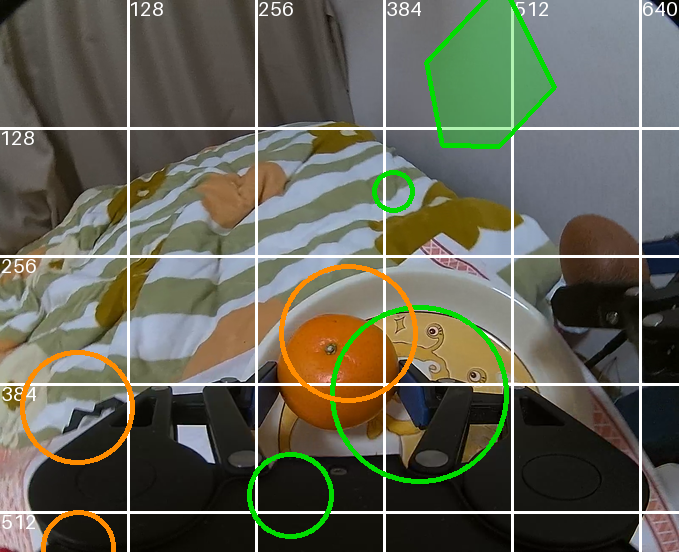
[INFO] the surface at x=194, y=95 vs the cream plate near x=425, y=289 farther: The surface at x=194, y=95.
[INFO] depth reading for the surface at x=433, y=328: 0.208 meters.
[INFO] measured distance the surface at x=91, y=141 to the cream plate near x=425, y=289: 1.248 meters.
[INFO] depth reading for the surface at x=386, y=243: 0.453 meters.
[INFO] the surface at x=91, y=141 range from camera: 0.782 meters.
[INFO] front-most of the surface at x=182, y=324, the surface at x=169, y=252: The surface at x=182, y=324.
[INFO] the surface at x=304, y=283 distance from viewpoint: 0.447 meters.
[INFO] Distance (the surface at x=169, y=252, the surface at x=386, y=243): 0.394 meters.
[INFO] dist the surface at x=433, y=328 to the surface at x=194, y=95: 1.176 meters.
